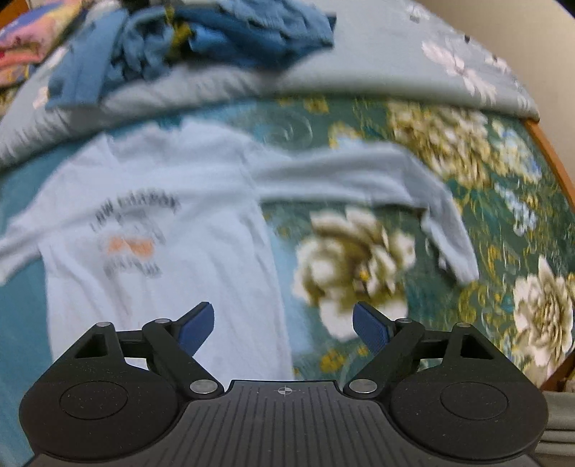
> Is the bedspread at pixel 359,259 in excess of 22 cm from the lens? (yes/no)
yes
> Is the quilt at pixel 359,72 in excess of 20 cm from the lens? (yes/no)
yes
> Is the blue clothes at pixel 201,39 in excess of 20 cm from the lens? (yes/no)
yes
> Is the spot at pixel 157,46 in excess of 69 cm from the lens? (yes/no)
no
> Is the spot at pixel 485,403 in excess of 2 cm from the lens? (yes/no)
yes
> Is the spot at pixel 489,143 in excess of 20 cm from the lens? (yes/no)
yes
> Is the spot at pixel 314,287 further back in the scene than the spot at pixel 407,33? (yes/no)
no
> Give the depth of the spot at pixel 87,185 relative to the camera. Report lengths in centimetres.
around 31.8 cm
